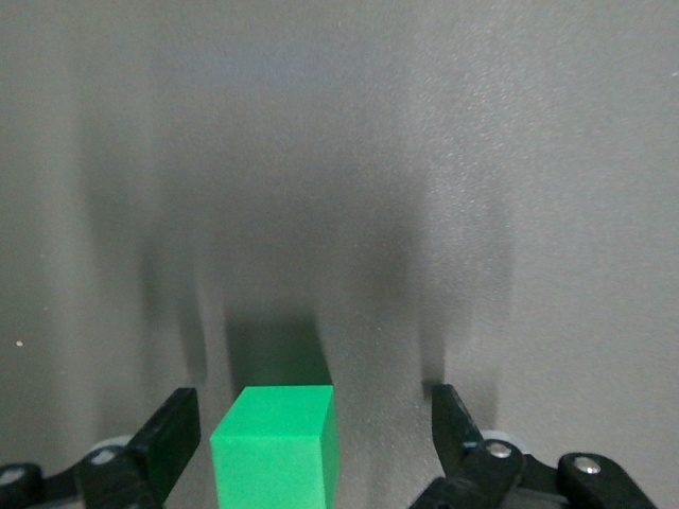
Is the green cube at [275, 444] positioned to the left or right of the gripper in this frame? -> Left
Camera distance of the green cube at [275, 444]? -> 12.5 cm
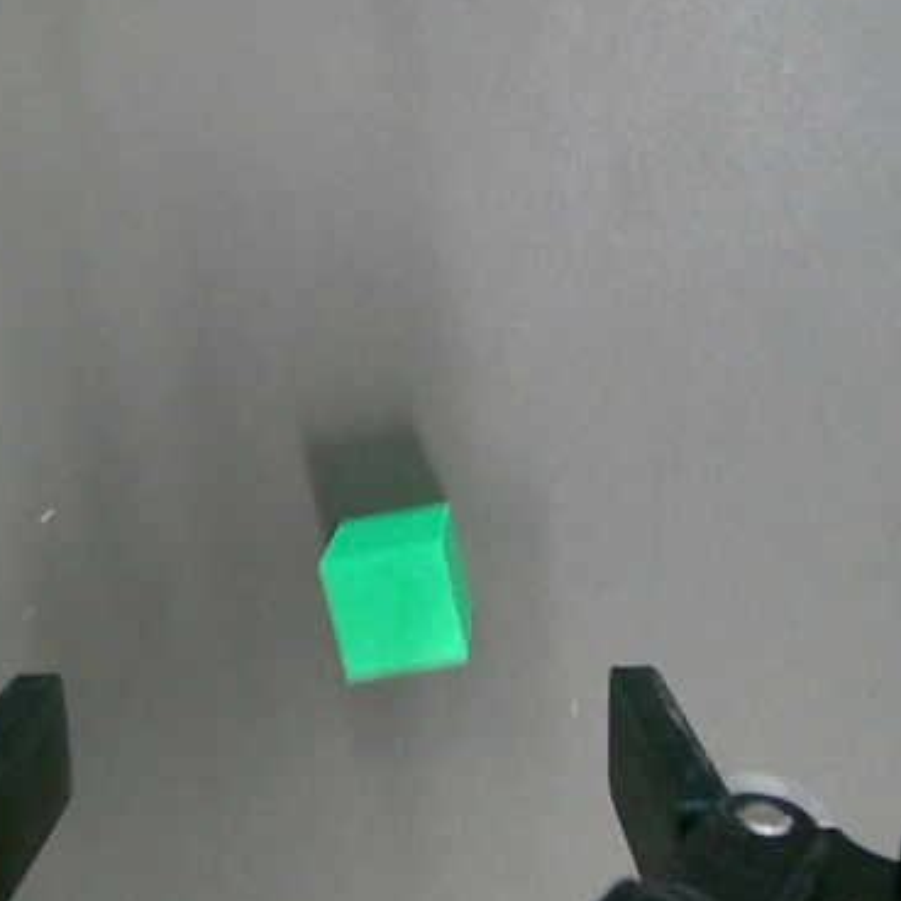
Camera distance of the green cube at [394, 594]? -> 25.9 cm
